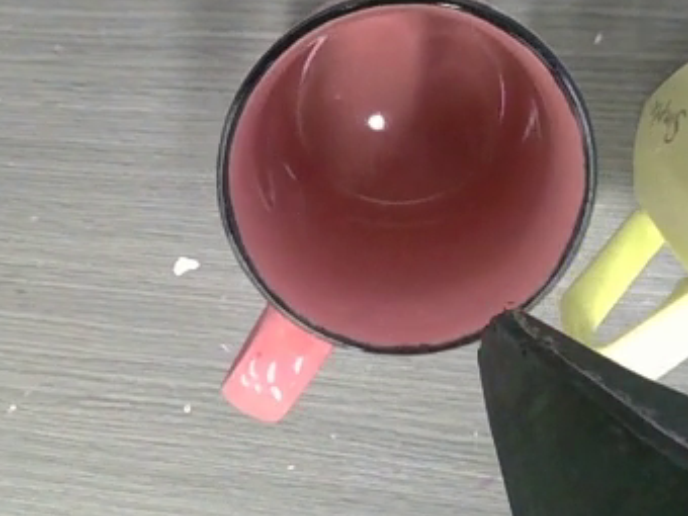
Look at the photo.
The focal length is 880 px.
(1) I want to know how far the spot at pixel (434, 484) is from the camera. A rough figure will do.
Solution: 37 cm
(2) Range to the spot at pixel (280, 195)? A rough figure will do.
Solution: 25 cm
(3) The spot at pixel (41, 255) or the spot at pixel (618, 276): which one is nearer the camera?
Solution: the spot at pixel (618, 276)
